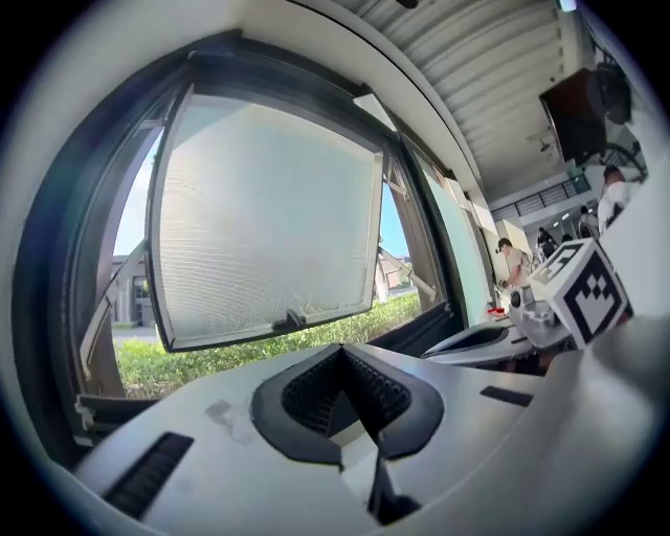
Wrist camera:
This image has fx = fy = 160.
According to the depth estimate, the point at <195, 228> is 0.331 m from the camera.
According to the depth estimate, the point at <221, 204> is 0.363 m from the camera.
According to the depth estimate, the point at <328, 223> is 0.575 m from the camera.
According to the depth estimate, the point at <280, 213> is 0.466 m from the camera.
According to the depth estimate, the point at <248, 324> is 0.450 m from the camera.
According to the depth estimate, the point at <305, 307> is 0.565 m from the camera.
